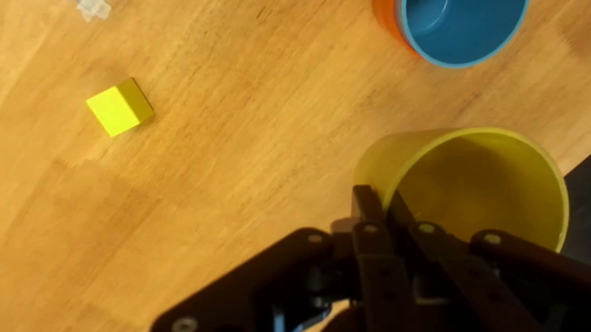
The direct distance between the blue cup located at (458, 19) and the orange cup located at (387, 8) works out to 2.6 in.
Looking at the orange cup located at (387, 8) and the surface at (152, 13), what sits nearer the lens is the orange cup located at (387, 8).
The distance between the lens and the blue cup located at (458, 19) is 11.7 in.
